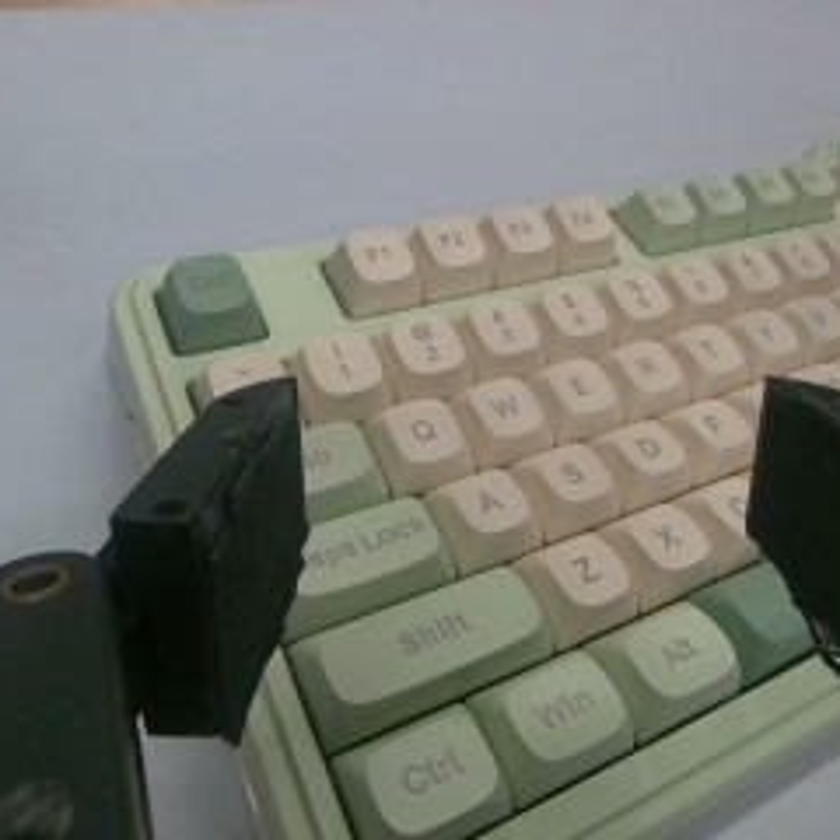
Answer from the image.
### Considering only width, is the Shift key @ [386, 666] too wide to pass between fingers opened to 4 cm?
no

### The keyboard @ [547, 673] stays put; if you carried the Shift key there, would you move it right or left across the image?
right

